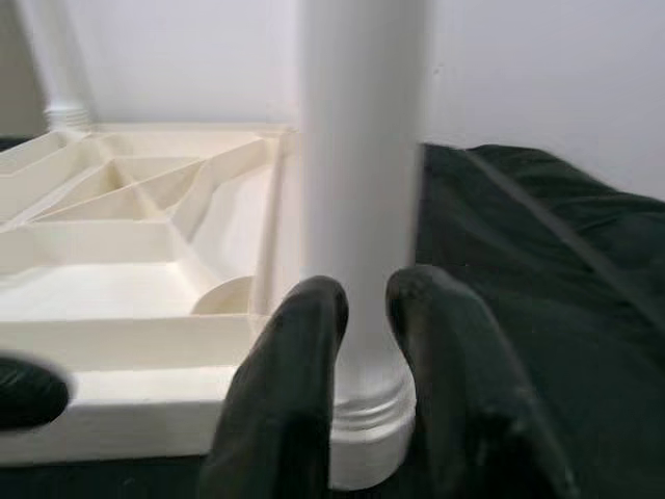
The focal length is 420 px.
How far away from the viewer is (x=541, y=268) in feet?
1.057

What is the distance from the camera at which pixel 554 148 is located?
55.8cm

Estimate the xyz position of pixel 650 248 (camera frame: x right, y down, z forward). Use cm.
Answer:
(25.2, 0.5, 33.2)

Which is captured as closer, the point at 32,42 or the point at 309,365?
the point at 309,365

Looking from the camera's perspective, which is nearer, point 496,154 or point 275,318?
point 275,318

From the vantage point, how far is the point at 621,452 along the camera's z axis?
0.176 m

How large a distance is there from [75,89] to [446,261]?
0.522 metres

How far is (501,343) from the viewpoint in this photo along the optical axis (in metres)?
0.066

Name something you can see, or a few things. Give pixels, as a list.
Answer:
- leg (357, 156)

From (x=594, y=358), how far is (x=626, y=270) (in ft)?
0.378

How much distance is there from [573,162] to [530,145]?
0.063 meters

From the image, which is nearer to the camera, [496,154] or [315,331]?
[315,331]

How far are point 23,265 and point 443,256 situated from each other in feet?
0.982

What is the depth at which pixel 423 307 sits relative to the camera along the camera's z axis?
7.9 cm

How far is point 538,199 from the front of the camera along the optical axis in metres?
0.463

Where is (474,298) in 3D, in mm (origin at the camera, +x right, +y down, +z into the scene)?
(26, 10, 77)

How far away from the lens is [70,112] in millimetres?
556

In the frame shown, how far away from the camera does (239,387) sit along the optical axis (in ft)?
0.214
